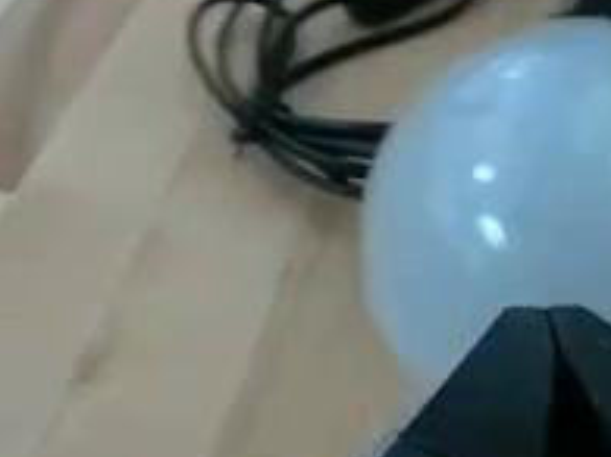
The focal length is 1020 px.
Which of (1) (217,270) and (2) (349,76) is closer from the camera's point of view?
(1) (217,270)

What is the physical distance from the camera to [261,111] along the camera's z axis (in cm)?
33.0

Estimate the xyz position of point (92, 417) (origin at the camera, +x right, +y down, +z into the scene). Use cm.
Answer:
(-5.3, 4.8, 27.4)

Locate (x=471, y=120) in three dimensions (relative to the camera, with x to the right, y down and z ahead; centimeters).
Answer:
(2.1, -1.4, 12.5)

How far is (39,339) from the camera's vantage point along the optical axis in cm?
29.2

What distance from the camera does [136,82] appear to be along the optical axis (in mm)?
356

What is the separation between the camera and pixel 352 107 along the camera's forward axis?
33.6 centimetres

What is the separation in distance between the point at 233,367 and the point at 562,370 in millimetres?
196

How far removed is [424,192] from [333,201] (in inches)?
7.29

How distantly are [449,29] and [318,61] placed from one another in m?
0.05

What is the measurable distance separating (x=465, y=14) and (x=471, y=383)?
0.29 metres

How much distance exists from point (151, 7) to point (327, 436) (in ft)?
0.62

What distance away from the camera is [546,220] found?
0.12 m

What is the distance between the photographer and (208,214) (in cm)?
31.4

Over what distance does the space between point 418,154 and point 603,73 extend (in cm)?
2.5

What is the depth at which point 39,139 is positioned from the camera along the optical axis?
0.34 m

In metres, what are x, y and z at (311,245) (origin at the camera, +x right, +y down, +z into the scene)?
(0.003, 0.005, 0.301)

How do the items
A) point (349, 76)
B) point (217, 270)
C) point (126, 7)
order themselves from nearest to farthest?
point (217, 270) → point (349, 76) → point (126, 7)

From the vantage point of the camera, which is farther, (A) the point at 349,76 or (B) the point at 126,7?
(B) the point at 126,7

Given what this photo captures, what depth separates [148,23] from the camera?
375 mm

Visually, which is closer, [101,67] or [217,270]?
[217,270]

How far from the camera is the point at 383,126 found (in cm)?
32.3

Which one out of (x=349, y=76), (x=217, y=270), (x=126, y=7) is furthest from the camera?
(x=126, y=7)
